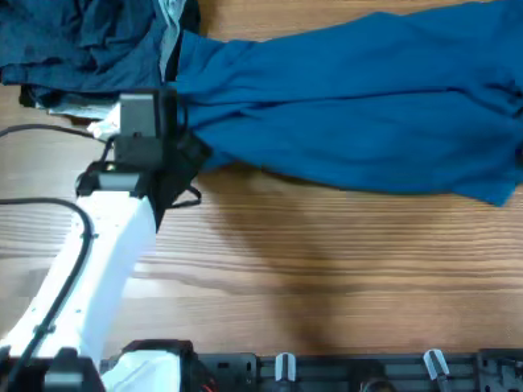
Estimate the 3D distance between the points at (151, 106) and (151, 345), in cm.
27.9
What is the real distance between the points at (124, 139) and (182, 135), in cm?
12.8
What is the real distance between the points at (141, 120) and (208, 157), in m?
0.144
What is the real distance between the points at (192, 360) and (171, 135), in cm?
26.4
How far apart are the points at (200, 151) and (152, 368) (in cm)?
26.5
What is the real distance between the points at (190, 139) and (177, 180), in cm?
13.1
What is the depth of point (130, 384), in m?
0.567
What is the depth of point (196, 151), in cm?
75.9
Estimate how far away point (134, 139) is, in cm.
63.0
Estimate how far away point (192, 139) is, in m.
0.757
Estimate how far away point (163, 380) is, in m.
0.638
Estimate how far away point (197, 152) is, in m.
0.760
